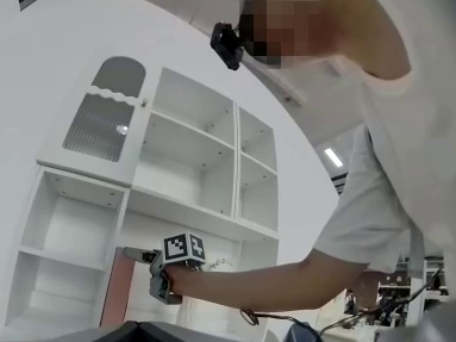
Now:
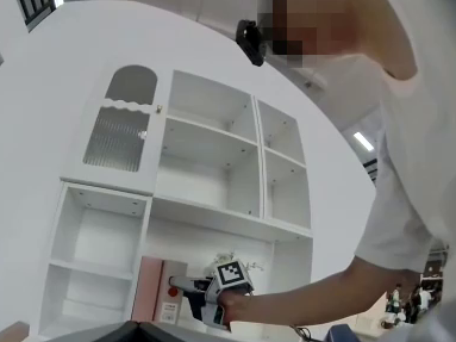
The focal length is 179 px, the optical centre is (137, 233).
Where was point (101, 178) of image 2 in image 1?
[80, 165]
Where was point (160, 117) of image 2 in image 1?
[144, 111]
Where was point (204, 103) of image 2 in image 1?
[187, 103]
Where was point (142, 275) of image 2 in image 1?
[115, 267]
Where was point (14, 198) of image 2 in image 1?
out of view
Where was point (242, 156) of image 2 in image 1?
[218, 158]
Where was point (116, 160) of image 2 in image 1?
[96, 148]
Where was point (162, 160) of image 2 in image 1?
[142, 154]
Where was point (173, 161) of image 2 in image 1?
[152, 156]
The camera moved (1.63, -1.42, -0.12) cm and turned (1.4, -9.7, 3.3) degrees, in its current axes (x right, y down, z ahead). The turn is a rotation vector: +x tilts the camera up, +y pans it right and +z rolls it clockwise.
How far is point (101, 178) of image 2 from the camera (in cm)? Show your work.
Match in image 1: (80, 165)
Lens distortion: small
With the camera's turn undone = (80, 165) rotated by (-1.4, 9.7, -3.3) degrees = (109, 175)
Shift in x = 109 − 101 = 8 px, too small to triangulate
Estimated depth ≈ 53.3 cm
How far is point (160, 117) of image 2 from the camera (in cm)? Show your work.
Match in image 1: (144, 111)
Lens distortion: too large to triangulate
Estimated depth ≈ 57.6 cm
